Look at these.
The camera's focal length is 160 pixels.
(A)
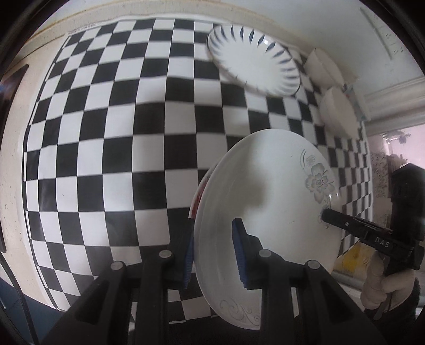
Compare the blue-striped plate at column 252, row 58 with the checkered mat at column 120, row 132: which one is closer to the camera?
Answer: the checkered mat
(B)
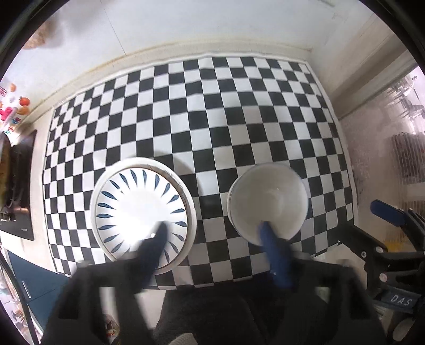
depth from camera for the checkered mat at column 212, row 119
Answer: approx. 0.330 m
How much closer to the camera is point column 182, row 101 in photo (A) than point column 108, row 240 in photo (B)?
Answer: 0.043 m
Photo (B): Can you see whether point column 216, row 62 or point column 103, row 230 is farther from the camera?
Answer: point column 216, row 62
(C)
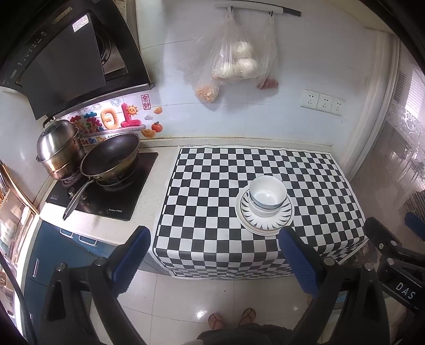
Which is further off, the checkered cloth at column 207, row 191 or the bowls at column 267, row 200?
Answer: the checkered cloth
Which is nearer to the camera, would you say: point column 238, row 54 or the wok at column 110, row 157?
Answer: point column 238, row 54
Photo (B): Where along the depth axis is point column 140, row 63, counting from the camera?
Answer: approx. 0.341 m
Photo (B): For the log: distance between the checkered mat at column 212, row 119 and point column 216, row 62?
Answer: approx. 0.188 m
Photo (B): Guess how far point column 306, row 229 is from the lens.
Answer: approx. 0.309 m
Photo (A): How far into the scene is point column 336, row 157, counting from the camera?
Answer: approx. 0.306 m
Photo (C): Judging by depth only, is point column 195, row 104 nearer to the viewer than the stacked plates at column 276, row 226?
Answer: no
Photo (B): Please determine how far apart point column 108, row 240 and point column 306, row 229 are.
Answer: approx. 0.414 m
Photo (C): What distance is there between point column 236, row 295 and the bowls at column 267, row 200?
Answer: approx. 0.936 m
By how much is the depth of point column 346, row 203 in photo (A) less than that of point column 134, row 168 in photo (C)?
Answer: 0.349 m
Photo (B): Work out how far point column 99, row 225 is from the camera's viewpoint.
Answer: approx. 0.246 m
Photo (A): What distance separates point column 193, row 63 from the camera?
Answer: approx. 0.211 m
